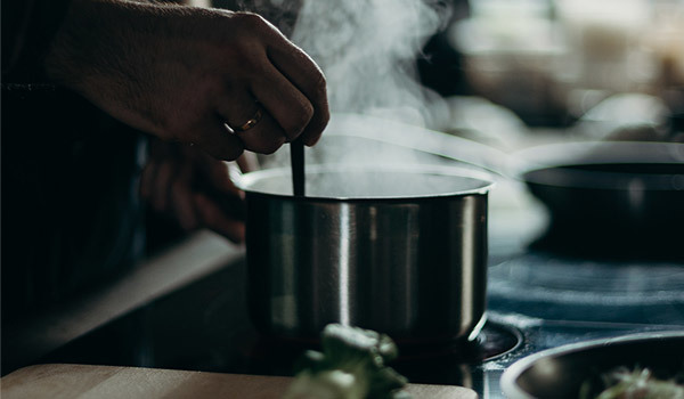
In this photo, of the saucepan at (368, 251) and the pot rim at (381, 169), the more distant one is the pot rim.
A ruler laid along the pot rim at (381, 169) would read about 19.2cm.
